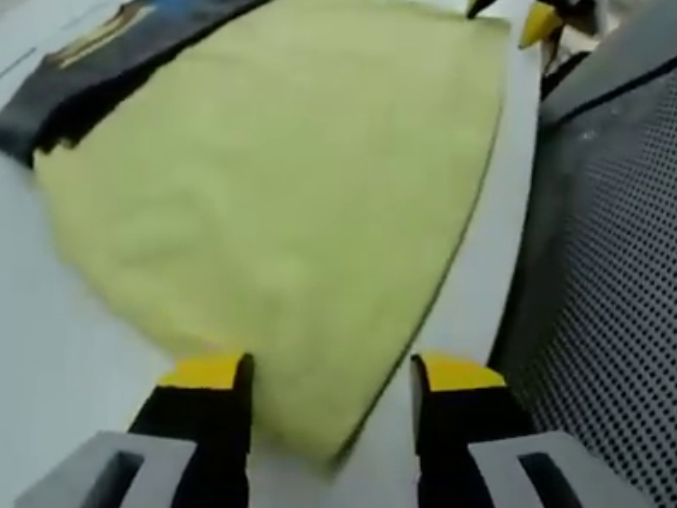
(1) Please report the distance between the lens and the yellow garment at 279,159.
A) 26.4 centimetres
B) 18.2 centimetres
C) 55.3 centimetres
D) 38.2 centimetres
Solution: B
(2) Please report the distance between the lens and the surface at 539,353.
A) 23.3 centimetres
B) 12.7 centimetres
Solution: B
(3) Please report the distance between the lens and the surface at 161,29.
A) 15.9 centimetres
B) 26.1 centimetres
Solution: B
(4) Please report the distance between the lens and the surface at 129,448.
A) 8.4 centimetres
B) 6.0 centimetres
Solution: B
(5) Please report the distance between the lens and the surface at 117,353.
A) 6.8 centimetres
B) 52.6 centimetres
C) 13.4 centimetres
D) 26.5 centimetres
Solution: C
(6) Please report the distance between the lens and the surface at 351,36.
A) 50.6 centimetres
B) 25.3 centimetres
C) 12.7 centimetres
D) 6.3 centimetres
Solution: B
